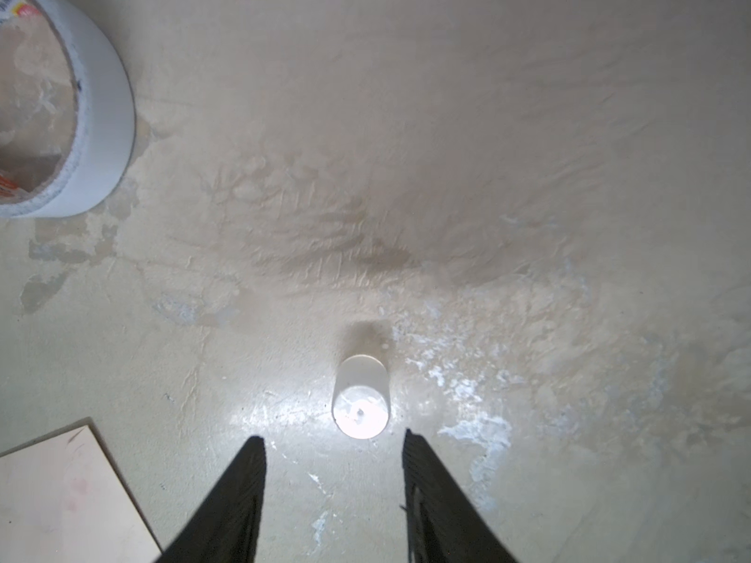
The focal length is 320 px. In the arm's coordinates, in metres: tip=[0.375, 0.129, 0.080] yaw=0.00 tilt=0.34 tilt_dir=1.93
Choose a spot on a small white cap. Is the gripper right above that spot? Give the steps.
Small white cap: pixel (361, 402)
Going straight down, the gripper lands at: (343, 392)
Gap right in the image ~ 0.007 m
Gap up in the image ~ -0.004 m
Image right, in the arm's axes = (cos(yaw), sin(yaw)) = (cos(0.00), sin(0.00)) = (1.000, 0.000)
Image up, in the arm's axes = (-sin(yaw), cos(yaw)) = (0.000, 1.000)
Move = gap right * image right + gap up * image up = 0.007 * (1.000, 0.000) + (-0.004) * (0.000, 1.000) = (0.007, -0.004) m
New position = tip + move = (0.375, 0.129) + (0.007, -0.004) = (0.382, 0.125) m
Length of the move = sqrt(0.007**2 + (-0.004)**2) = 0.008 m
Lined up (within 0.02 m)? 0.008 < 0.02, so yes
